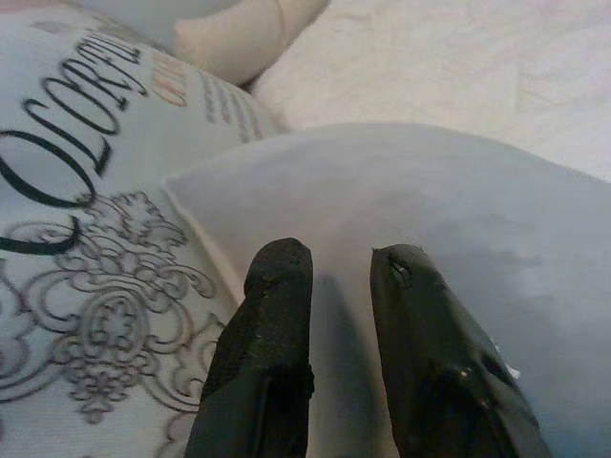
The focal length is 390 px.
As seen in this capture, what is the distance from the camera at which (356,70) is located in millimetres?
642

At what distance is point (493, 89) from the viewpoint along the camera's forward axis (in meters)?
0.41

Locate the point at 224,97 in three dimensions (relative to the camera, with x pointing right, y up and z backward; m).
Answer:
(-0.087, 0.138, -0.410)

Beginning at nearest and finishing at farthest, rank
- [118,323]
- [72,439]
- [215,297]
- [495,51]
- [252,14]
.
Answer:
[72,439] < [118,323] < [215,297] < [495,51] < [252,14]

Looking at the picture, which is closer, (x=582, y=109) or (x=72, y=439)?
(x=72, y=439)

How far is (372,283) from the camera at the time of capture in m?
0.09

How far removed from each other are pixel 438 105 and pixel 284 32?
0.53 metres

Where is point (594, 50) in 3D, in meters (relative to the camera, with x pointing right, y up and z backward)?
(0.260, 0.162, -0.352)

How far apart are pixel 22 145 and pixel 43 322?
104 millimetres

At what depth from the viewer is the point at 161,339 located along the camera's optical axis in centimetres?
13.9

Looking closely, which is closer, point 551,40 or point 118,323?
point 118,323

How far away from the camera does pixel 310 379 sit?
65 millimetres

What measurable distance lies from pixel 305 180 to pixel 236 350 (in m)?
0.13

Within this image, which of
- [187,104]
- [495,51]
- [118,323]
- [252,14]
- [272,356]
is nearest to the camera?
[272,356]

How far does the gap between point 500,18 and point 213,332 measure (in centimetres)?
50.1

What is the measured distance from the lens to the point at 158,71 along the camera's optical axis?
1.163ft

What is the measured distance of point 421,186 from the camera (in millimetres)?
156

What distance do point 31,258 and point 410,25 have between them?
615 millimetres

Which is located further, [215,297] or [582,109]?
[582,109]

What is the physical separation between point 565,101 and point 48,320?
41.0cm

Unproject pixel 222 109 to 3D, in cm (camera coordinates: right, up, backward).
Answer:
(-8.1, 11.4, -37.2)

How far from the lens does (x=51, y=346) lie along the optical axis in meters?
0.12

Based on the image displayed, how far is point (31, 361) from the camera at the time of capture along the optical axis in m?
0.11
